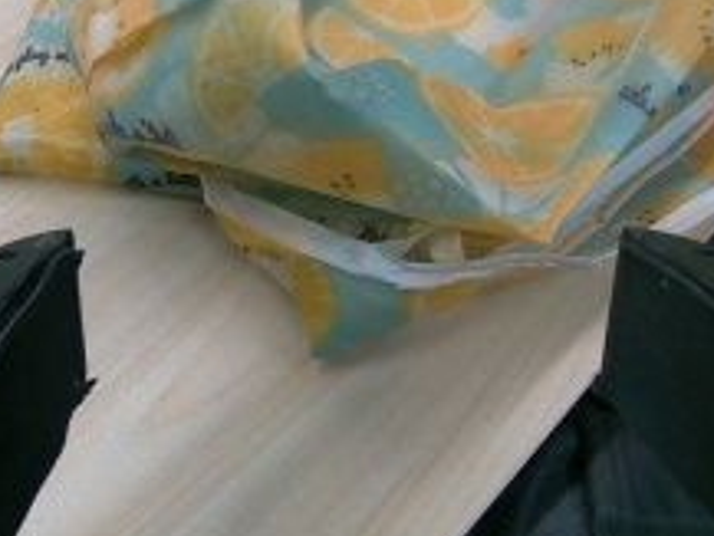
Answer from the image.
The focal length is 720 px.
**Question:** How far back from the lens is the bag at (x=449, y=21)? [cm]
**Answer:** It's about 22.3 centimeters away.

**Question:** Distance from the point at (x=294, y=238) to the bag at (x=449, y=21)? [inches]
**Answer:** The distance is about 4.1 inches.

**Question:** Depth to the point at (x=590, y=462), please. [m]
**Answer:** 0.231 meters, roughly.

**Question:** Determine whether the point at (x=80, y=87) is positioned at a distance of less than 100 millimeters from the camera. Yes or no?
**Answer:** No.

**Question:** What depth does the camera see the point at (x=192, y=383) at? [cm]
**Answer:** Depth: 16.9 centimeters.

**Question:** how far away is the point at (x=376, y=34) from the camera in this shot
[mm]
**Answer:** About 218 millimeters from the camera.

